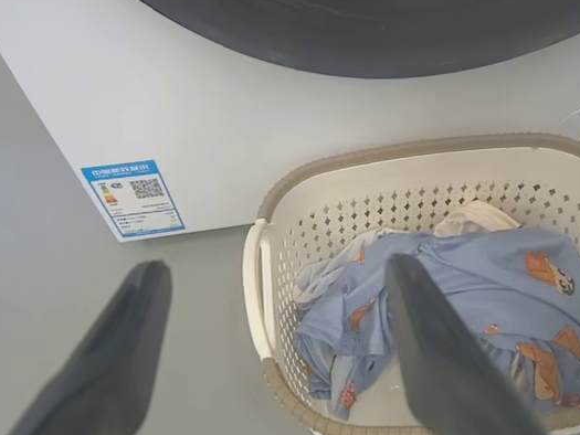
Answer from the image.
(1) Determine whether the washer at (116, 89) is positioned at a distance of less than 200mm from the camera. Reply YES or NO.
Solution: NO
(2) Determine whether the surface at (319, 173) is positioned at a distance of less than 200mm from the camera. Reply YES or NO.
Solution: NO
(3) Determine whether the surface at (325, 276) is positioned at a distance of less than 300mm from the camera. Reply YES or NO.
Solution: NO
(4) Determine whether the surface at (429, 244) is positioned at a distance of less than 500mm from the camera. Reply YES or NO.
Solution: YES
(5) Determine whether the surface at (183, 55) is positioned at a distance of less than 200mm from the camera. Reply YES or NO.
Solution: NO
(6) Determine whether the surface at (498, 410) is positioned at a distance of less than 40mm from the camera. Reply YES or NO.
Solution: NO
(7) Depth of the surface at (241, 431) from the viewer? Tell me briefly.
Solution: Seen from the camera, the surface at (241, 431) lies at a depth of 453mm.
